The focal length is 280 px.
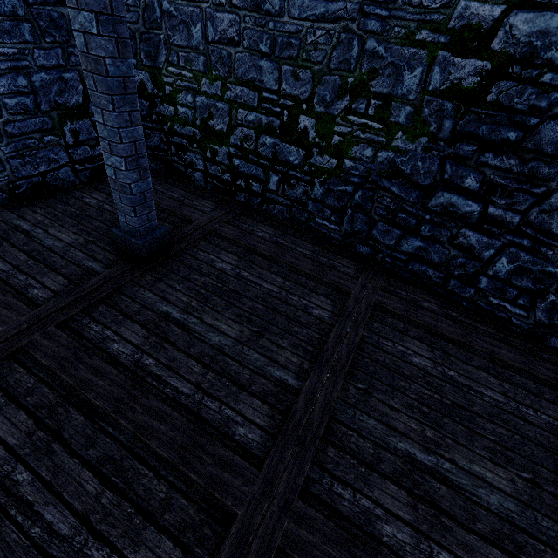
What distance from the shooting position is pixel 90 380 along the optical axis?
8.75 feet

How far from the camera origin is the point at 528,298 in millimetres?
3887

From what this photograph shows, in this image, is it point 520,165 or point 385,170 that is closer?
point 520,165

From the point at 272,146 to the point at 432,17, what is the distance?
2668 millimetres

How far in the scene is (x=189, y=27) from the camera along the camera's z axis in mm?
4586

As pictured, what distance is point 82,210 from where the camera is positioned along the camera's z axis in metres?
4.84

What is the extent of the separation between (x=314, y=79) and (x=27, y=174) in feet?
16.4

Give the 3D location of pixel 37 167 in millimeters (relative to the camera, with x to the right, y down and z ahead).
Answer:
(-4189, -1931, 4848)

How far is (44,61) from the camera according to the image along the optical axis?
4.35 metres

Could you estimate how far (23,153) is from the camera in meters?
4.59

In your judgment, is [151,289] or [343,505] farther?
[151,289]

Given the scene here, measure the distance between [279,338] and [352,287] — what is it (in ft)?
5.15

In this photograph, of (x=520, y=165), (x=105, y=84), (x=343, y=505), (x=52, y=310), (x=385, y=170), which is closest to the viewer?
(x=343, y=505)

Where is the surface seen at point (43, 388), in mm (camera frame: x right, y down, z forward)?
(-2183, 1013, 2582)

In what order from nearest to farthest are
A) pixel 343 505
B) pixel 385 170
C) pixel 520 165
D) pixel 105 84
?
pixel 343 505, pixel 105 84, pixel 520 165, pixel 385 170

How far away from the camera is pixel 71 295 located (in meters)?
3.38

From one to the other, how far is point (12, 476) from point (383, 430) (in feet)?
10.1

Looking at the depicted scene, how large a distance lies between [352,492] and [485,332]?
308cm

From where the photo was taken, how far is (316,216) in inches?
205

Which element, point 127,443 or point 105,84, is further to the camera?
point 105,84

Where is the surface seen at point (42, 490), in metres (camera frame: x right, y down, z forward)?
(-1.74, 1.55, 2.05)

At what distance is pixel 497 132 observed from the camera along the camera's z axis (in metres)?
3.44

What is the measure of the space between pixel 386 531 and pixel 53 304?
3978mm
